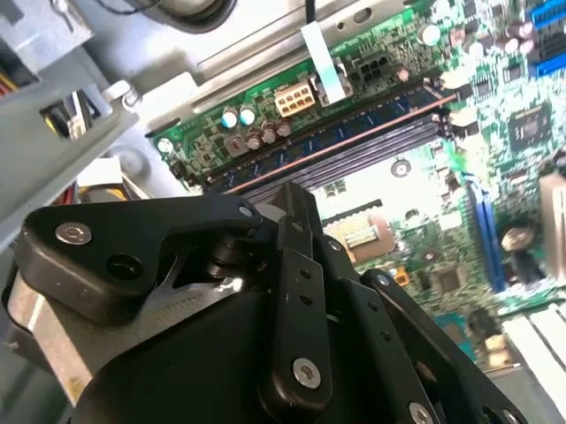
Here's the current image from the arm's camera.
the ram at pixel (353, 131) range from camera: 6.6 in
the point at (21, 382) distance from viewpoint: 7.0 in
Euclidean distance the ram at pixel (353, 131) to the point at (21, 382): 8.2 in
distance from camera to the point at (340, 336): 3.3 in
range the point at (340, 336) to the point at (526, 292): 9.8 in
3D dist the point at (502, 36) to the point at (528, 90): 1.3 in
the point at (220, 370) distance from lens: 2.5 in
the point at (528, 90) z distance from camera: 7.2 in
